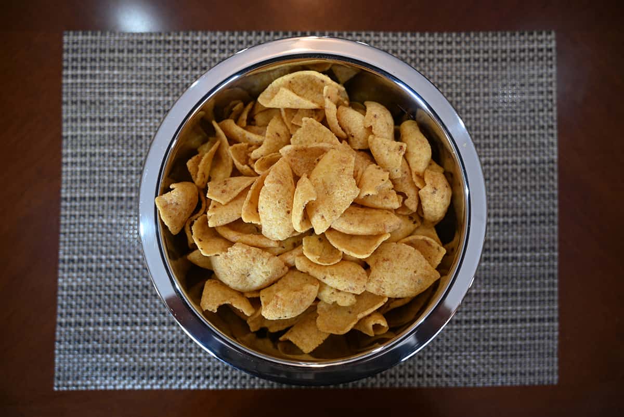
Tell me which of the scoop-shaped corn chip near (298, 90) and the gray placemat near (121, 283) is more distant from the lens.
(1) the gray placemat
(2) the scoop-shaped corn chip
(1) the gray placemat

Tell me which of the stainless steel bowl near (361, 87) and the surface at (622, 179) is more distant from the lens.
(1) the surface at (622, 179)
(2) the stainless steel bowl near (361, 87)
(1) the surface at (622, 179)

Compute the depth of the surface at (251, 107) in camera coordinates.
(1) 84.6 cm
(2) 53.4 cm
(2) 53.4 cm

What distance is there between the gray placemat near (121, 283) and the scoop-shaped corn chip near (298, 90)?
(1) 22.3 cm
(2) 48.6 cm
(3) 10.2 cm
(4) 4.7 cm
(1) 22.3 cm

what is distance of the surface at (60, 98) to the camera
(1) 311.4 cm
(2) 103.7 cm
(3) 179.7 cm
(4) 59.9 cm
(4) 59.9 cm

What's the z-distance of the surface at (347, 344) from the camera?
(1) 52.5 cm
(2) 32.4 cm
(1) 52.5 cm

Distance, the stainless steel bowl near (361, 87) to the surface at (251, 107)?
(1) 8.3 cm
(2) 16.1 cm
(1) 8.3 cm

